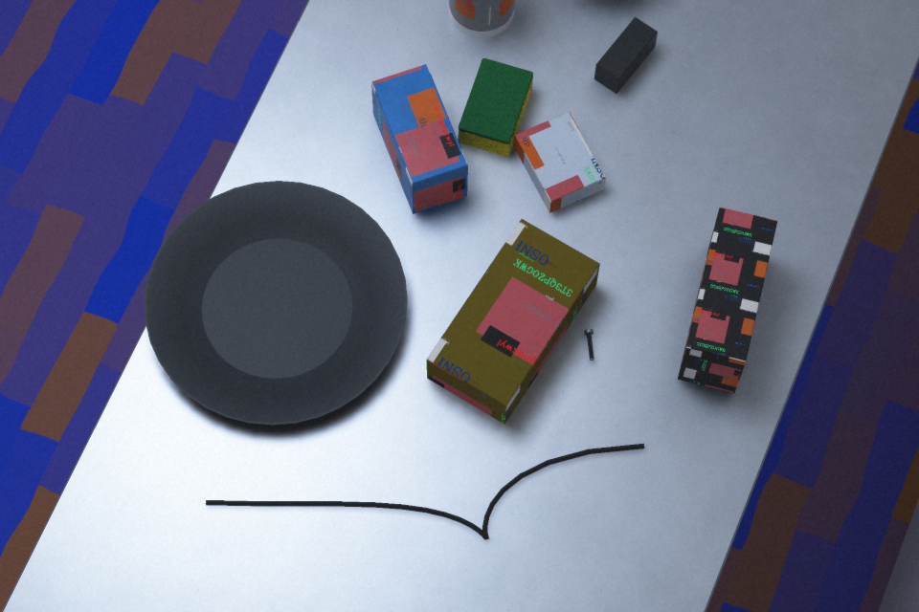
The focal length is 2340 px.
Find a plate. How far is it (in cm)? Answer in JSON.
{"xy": [276, 302], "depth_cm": 236.1}
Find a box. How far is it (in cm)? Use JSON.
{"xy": [728, 300], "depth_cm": 227.2}
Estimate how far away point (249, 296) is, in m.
2.363
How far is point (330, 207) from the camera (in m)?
2.384
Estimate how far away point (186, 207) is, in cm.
315.0
